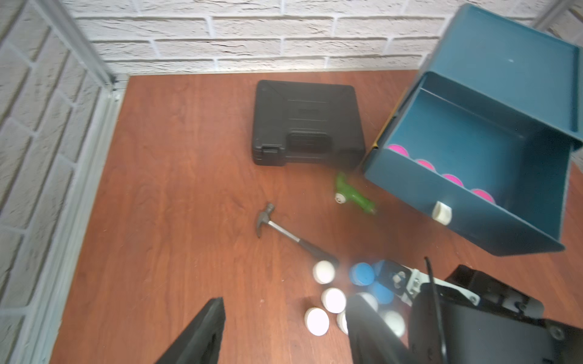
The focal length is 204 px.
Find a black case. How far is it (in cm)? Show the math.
Location: (307, 122)
Edge pixels: (253, 122), (361, 126)
Size in pixels = √((361 − 253)² + (126 − 122)²) = 108 px
True size ≈ 22.4 cm
Distance = focal length × true size / size in pixels = 204 × 22.4 / 108 = 42.3 cm
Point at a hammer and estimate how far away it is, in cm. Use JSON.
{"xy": [284, 230], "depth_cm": 38.8}
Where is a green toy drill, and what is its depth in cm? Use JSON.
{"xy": [351, 197], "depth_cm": 41.5}
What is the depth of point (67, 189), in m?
0.43
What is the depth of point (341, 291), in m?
0.33
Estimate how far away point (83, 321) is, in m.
0.32
